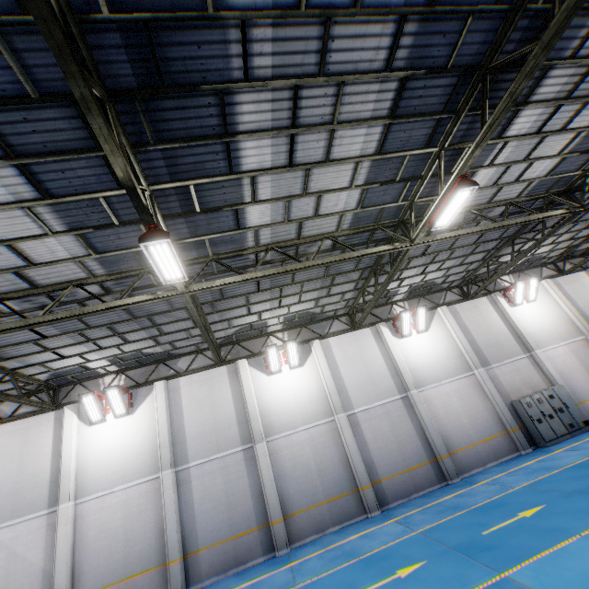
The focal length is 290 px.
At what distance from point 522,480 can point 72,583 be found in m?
16.8

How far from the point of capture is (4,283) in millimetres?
7738

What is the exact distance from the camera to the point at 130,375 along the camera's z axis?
1455cm

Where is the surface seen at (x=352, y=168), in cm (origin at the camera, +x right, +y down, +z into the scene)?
(156, -335, 785)

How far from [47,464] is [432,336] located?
63.7 feet

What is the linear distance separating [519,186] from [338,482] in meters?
14.0

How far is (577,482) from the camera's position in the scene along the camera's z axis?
8.88m

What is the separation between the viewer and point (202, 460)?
13.0 metres

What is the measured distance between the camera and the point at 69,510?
11.6m

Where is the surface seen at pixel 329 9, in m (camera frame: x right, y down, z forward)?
(0.56, -4.62, 4.77)

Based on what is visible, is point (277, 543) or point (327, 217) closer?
point (327, 217)

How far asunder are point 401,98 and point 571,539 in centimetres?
1014

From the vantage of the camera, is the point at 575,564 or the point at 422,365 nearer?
the point at 575,564

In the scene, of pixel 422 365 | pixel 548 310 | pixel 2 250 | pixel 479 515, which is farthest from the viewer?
pixel 548 310

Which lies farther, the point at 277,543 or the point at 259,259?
the point at 277,543

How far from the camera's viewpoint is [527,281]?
18.0m

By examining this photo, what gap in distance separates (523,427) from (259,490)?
1319 cm

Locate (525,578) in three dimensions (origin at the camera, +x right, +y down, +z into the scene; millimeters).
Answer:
(4330, 5332, 5531)

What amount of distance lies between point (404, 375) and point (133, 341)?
13.0 meters

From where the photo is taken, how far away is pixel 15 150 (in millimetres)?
5199

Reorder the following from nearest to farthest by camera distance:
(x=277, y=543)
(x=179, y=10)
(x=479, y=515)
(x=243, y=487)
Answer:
(x=179, y=10)
(x=479, y=515)
(x=277, y=543)
(x=243, y=487)

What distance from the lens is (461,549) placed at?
24.0 feet

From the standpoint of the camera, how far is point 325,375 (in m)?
15.0
